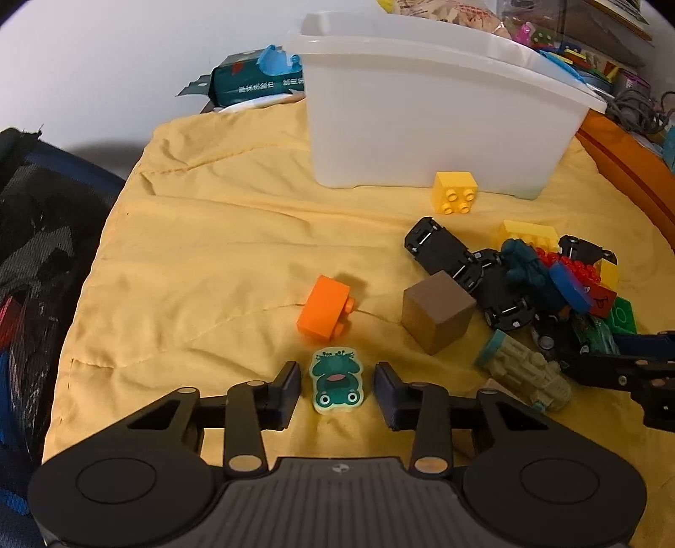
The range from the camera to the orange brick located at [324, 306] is 17.0 centimetres.
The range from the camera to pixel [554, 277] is 16.1 centimetres.
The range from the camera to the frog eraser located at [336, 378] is 14.5 centimetres.
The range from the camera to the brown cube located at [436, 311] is 15.6 centimetres.
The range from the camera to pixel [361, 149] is 23.2 centimetres.
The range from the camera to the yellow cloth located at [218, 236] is 22.0 centimetres.
